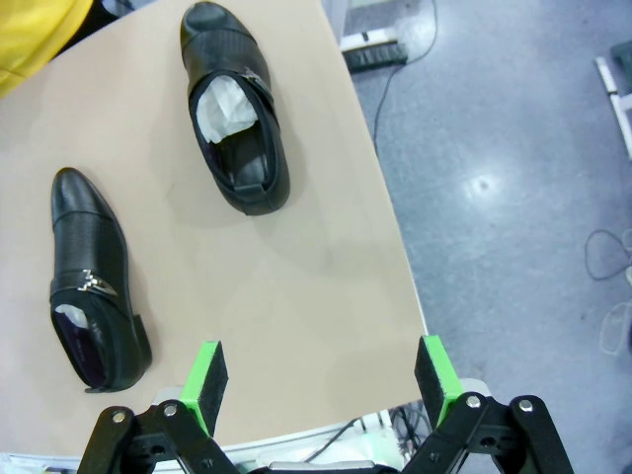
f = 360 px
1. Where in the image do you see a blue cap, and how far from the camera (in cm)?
not in the image
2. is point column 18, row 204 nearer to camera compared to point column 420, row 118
yes
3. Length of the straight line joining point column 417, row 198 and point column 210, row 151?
about 106.3 cm
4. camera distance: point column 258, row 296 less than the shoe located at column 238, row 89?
no
